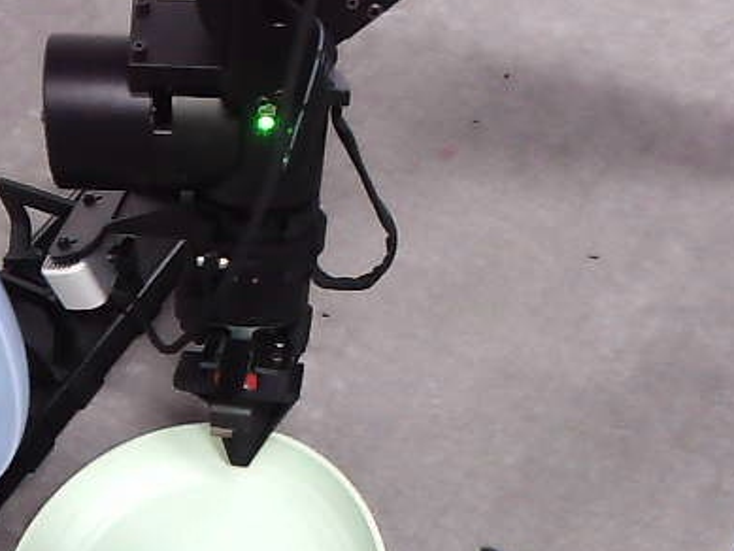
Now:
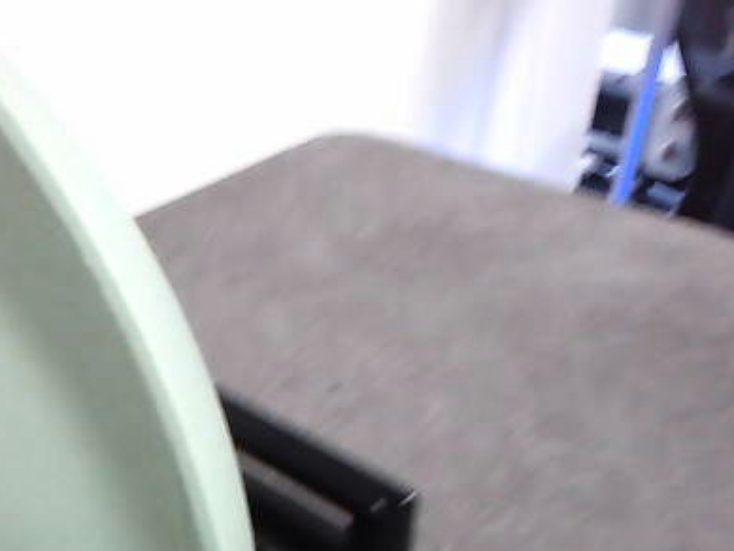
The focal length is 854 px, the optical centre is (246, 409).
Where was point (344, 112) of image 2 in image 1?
out of view
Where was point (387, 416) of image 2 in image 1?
hidden
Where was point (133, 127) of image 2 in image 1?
out of view
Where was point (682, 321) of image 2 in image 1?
out of view
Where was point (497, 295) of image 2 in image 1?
out of view
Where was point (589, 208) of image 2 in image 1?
out of view
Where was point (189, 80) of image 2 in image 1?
out of view
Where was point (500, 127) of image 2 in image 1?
out of view
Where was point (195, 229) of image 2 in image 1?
out of view
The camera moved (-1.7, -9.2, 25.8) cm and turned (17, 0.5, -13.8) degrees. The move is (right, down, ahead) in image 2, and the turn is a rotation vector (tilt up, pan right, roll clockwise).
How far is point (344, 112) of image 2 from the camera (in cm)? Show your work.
In image 1: out of view, so can't triangulate
Depth by eye ≈ 89.5 cm
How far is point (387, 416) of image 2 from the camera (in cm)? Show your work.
In image 1: hidden, so can't triangulate
Depth by eye ≈ 51.5 cm
